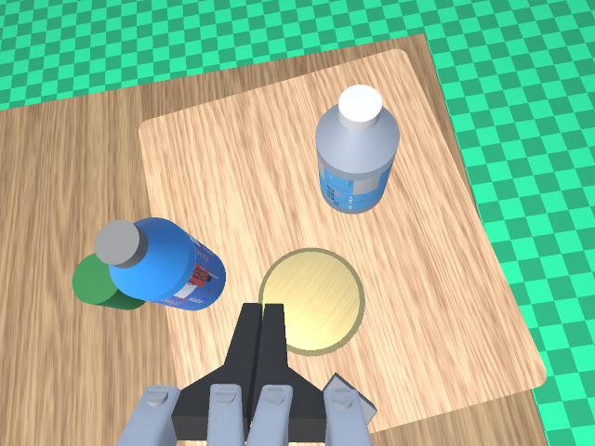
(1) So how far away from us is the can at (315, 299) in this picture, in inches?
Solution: Estimated at 10.4 in.
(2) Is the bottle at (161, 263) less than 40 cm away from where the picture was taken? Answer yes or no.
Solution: Yes.
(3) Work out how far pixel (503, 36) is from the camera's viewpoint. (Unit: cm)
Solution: It's roughly 122.6 cm from the lens.
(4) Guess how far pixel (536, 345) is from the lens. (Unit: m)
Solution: 0.955 m, roughly.
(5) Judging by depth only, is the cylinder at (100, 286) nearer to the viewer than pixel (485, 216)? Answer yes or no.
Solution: Yes.
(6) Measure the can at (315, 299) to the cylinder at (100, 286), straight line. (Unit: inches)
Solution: About 7.7 in.
